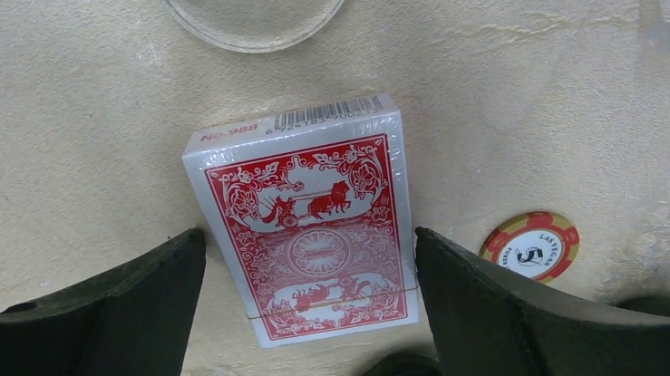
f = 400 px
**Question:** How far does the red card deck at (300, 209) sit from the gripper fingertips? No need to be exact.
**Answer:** around 3 cm

